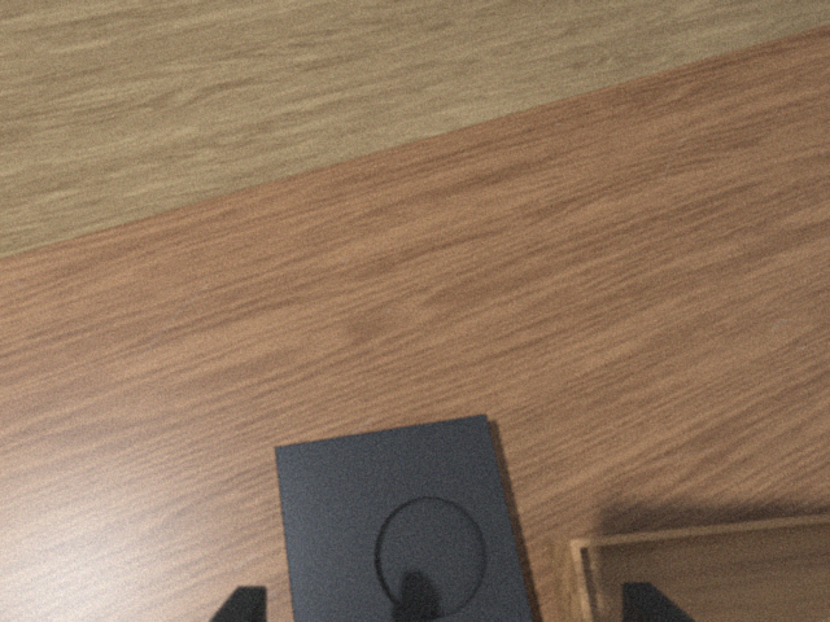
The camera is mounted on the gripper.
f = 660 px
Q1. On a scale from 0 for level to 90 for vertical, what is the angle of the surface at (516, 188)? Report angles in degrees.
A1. approx. 0°

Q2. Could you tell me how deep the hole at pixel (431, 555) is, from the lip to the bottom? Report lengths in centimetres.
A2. approx. 0.7 cm

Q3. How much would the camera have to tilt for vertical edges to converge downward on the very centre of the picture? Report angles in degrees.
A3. approx. 24°

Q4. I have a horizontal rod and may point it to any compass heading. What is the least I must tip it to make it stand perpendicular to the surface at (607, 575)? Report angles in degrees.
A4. approx. 90°

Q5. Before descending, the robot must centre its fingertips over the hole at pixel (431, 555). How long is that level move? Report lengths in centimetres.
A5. approx. 2.0 cm

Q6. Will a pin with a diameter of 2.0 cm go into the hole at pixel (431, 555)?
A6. yes

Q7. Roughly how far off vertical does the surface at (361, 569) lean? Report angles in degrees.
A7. approx. 90°

